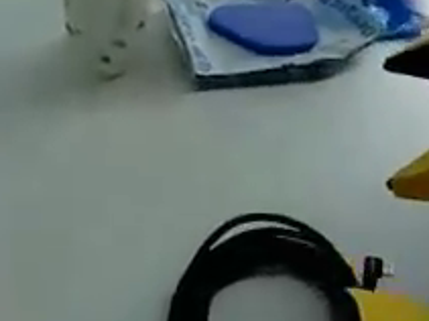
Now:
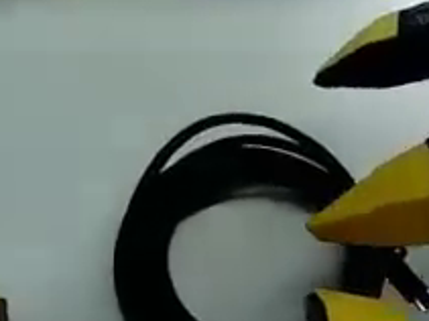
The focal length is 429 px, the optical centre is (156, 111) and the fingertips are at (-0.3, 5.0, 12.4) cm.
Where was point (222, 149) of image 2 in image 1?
[252, 240]
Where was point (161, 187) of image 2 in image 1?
[207, 264]
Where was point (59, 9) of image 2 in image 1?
[111, 117]
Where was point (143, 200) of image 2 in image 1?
[194, 272]
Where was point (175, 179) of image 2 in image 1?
[218, 258]
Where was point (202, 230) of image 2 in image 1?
[235, 299]
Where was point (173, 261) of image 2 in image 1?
out of view
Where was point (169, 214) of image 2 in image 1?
[213, 284]
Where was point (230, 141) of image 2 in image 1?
[258, 234]
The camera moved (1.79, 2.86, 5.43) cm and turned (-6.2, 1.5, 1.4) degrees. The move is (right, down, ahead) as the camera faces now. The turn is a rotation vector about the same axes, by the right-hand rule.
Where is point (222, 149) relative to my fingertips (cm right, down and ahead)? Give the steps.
Same point in image 1: (252, 240)
Lens distortion: too large to triangulate
Depth ~ 17.0 cm
Right of the camera = (x - centre x) * depth / focal length = (222 - 156) * 17.0 / 429 = 2.6 cm
Down from the camera = (y - centre y) * depth / focal length = (149 - 111) * 17.0 / 429 = 1.5 cm
From the fingertips = (right, down, depth) - fingertips = (2.6, 1.5, 17.0) - (-0.3, 5.0, 12.4) = (2.9, -3.5, 4.6) cm
Is that point where the fingertips would close? no
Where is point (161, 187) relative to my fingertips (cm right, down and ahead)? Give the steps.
Same point in image 1: (207, 264)
Lens distortion: too large to triangulate
Depth ~ 15.6 cm
Right of the camera = (x - centre x) * depth / focal length = (161 - 156) * 15.6 / 429 = 0.2 cm
Down from the camera = (y - centre y) * depth / focal length = (187 - 111) * 15.6 / 429 = 2.8 cm
From the fingertips = (right, down, depth) - fingertips = (0.2, 2.8, 15.6) - (-0.3, 5.0, 12.4) = (0.5, -2.2, 3.2) cm
Is that point where the fingertips would close? no
